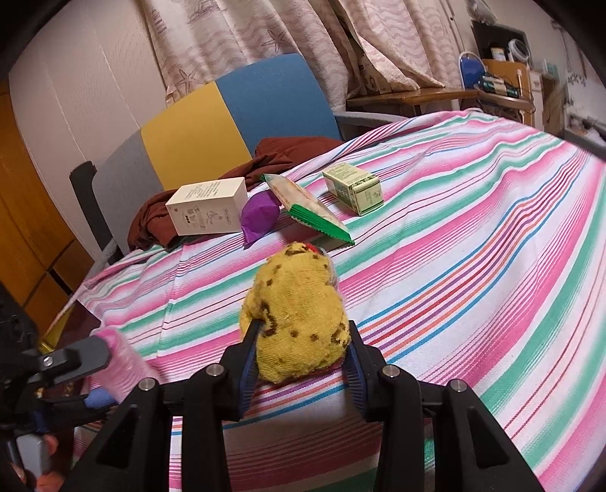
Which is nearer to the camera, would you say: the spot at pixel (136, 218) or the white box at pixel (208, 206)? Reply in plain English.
The white box at pixel (208, 206) is closer.

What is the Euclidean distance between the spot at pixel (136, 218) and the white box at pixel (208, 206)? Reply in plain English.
It comes to 27.8 cm.

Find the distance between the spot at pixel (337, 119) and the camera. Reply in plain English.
Approximately 80.8 cm.

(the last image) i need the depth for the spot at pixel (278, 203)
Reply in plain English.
22.7 cm from the camera.

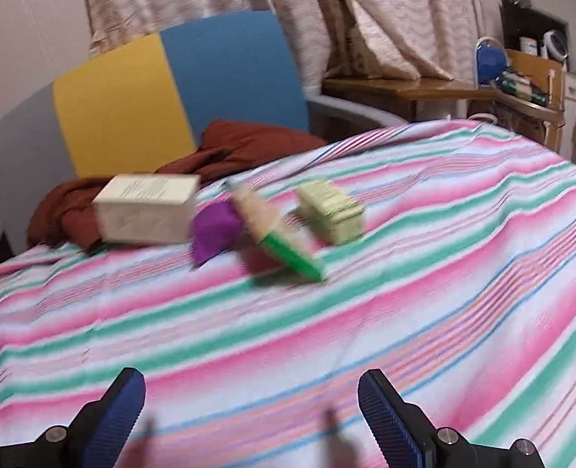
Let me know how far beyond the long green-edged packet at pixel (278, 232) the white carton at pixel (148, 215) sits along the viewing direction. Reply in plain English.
Around 6.7 cm, I think.

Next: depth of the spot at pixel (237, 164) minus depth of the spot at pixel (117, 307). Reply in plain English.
17.9 cm, approximately.

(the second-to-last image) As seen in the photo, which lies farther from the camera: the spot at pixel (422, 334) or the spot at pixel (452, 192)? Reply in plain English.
It's the spot at pixel (452, 192).

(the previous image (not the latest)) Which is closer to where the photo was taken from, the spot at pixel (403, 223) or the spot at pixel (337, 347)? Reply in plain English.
It's the spot at pixel (337, 347).

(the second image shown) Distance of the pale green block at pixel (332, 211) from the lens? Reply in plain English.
24.4 cm from the camera.

